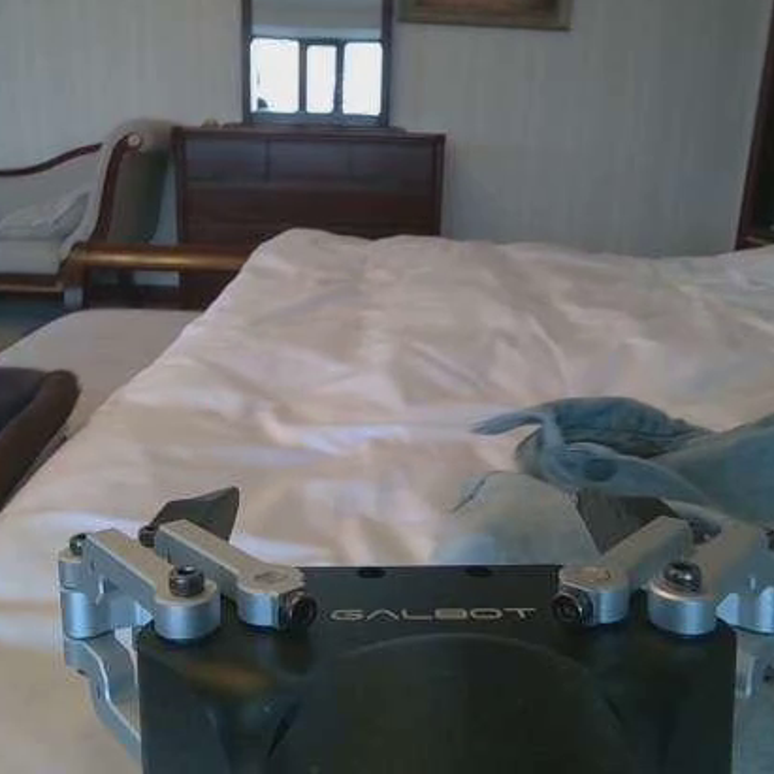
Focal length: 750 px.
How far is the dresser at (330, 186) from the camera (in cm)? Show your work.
Actual size: about 113.6 cm
Endpoints: (177, 186), (441, 186)
Size in pixels = 441 - 177 = 264 px
Distance = focal length * actual size / size in pixels = 750 * 113.6 / 264 = 322.7 cm
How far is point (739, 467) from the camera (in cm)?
53.5
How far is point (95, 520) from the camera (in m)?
0.43
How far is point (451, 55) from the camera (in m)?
3.54
